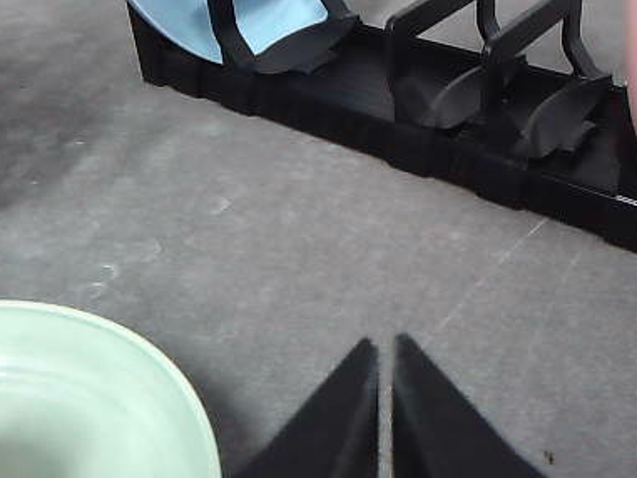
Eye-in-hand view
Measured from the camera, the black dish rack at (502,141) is 14 inches away.
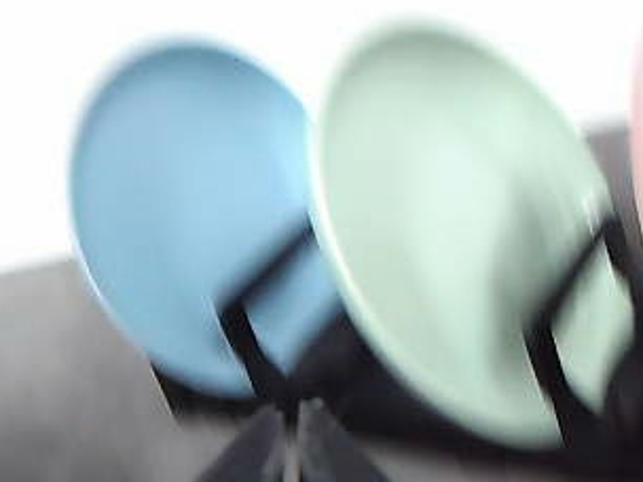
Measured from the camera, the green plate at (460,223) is 19 inches away.
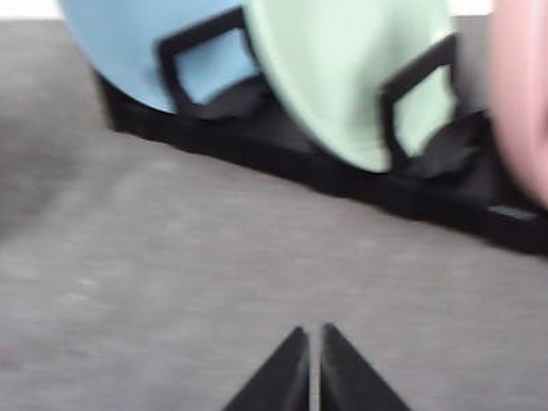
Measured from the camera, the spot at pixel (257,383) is 4 inches away.
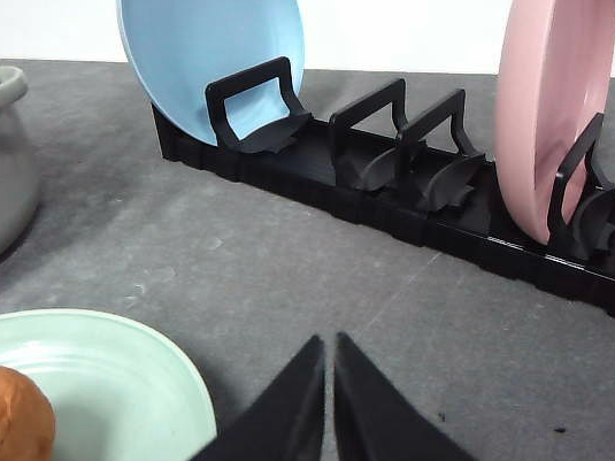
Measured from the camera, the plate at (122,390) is 10 inches away.
